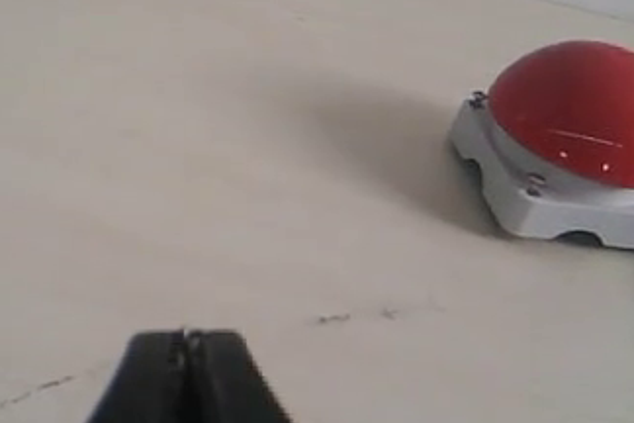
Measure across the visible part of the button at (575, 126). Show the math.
Physical size ≈ 8.9 cm
Edges: (563, 235), (585, 42)
Size in the image = √((585 - 563)² + (235 - 42)²) = 194 px
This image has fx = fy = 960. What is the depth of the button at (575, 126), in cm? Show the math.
Distance = focal length × physical size / size in the image = 960 × 8.9 / 194 = 44.0 cm
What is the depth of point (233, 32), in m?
0.568
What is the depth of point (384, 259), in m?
0.418
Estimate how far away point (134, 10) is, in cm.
57.0
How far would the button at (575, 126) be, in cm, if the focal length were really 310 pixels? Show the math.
Distance = focal length × physical size / size in the image = 310 × 8.9 / 194 = 14.2 cm
